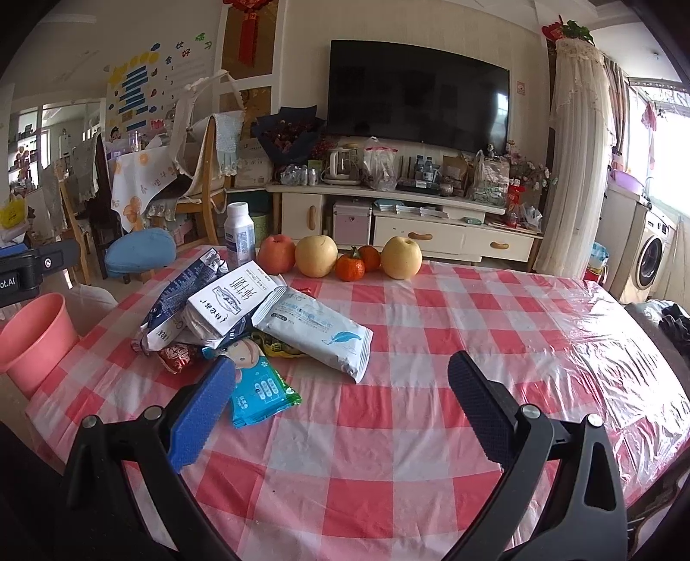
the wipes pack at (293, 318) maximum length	14.1 cm
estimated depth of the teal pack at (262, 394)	23.2 cm
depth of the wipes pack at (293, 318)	28.9 cm
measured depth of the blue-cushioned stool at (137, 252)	65.3 cm
